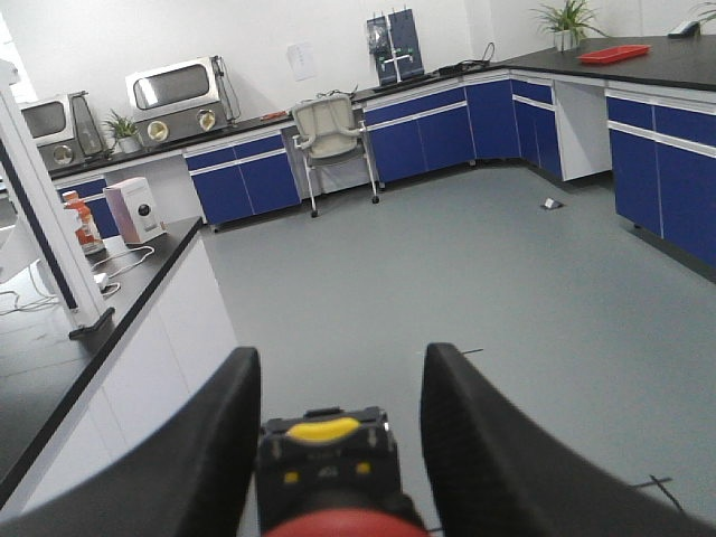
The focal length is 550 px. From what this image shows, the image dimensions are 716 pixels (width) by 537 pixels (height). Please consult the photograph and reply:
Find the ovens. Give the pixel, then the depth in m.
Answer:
[173, 100], 4.453 m

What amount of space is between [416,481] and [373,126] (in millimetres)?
3154

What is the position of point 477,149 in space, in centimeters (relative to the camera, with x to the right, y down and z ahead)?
(104.2, -74.9, 436.4)

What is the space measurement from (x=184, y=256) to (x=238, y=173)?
9.402 feet

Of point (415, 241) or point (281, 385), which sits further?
point (415, 241)

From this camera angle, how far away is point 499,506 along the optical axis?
72mm

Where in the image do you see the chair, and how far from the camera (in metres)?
[330,124], 4.070 metres

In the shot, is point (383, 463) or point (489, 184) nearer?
point (383, 463)

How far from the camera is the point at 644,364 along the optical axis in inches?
69.06

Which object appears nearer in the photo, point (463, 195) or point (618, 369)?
point (618, 369)

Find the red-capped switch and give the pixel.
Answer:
[337, 524]

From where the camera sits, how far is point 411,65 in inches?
187.07

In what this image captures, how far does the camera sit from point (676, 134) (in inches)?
80.87

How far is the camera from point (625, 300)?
210.7cm

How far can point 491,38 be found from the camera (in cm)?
416.8

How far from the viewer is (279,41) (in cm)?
472.8

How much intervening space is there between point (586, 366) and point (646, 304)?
1.407 feet

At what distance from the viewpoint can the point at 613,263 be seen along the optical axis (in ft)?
7.856

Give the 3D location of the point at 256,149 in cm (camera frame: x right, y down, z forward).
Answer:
(-68.5, -74.2, 432.2)

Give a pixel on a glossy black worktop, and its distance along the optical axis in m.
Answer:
(56,382), 0.927 m

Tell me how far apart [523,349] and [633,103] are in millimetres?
1134
